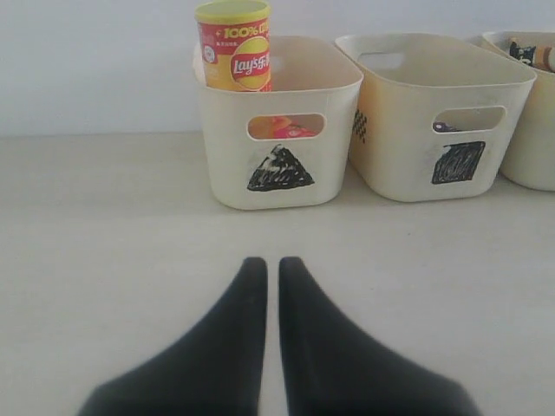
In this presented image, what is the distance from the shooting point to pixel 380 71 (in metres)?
0.650

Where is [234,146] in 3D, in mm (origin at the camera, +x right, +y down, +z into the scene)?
(-42, -43, 430)

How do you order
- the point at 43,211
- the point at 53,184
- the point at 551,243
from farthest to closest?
the point at 53,184 > the point at 43,211 > the point at 551,243

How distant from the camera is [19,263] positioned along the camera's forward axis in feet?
1.336

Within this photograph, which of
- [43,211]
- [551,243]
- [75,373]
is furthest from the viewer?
[43,211]

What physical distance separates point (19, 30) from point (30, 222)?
0.932ft

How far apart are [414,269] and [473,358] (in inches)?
3.90

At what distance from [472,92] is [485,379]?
255mm

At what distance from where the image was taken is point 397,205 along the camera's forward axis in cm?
49.6

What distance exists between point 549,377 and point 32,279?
424 millimetres

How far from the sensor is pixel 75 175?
556 mm

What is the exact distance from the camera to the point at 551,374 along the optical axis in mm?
306

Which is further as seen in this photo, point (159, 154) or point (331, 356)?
point (159, 154)

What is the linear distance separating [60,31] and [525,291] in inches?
24.74

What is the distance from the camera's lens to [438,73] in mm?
613

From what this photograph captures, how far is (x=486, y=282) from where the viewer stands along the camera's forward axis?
1.275ft

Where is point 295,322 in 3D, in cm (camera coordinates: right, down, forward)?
(0.4, 2.6, 8.2)

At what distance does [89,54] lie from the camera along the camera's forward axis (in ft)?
1.978

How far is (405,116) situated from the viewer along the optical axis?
1.423ft

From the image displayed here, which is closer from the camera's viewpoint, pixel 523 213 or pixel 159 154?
pixel 523 213

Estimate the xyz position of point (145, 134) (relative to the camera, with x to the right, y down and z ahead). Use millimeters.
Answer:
(-205, -85, 670)

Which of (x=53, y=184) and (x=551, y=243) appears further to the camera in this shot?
(x=53, y=184)

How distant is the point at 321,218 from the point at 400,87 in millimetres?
159
